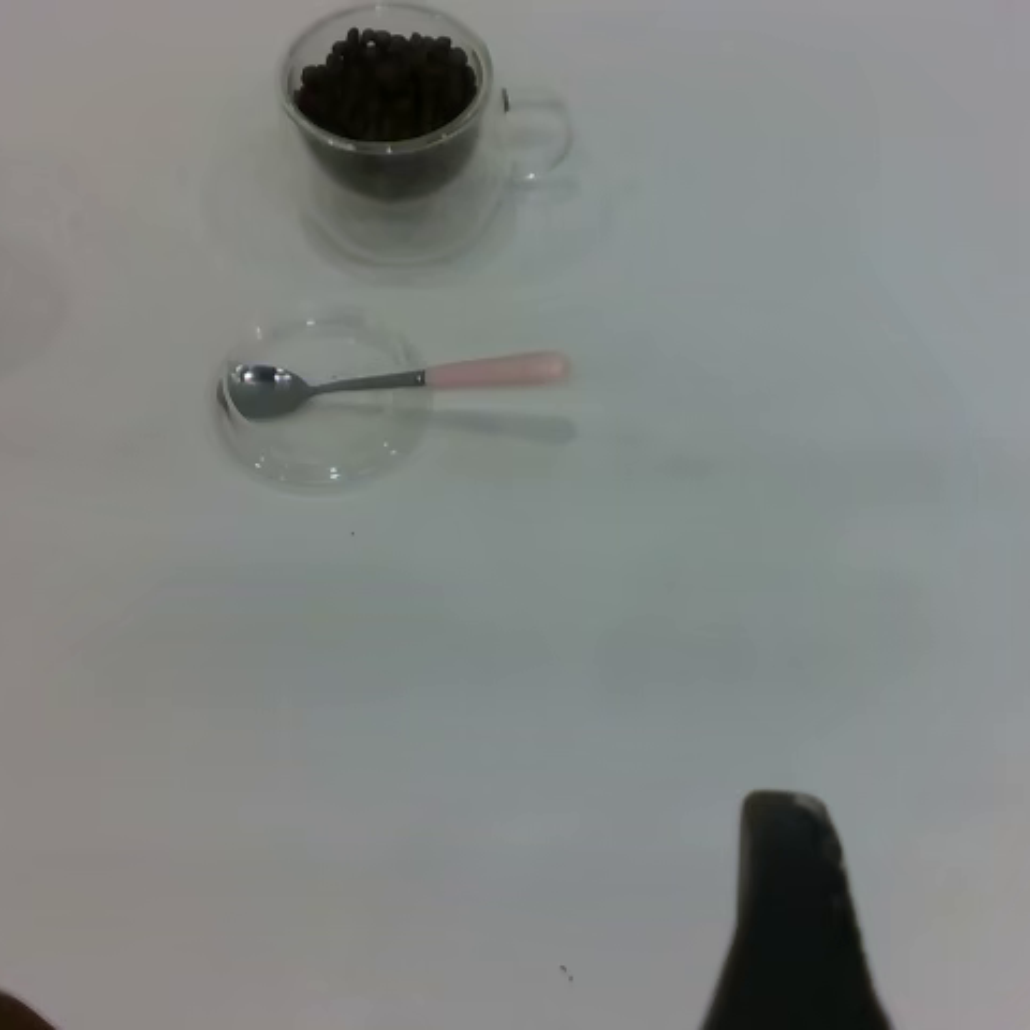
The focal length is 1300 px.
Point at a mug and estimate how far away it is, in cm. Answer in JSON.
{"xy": [406, 202], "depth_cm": 56.0}
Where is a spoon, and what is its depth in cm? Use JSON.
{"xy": [265, 391], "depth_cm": 54.3}
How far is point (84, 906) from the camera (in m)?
0.448
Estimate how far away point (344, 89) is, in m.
0.541
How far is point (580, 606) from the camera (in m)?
0.508
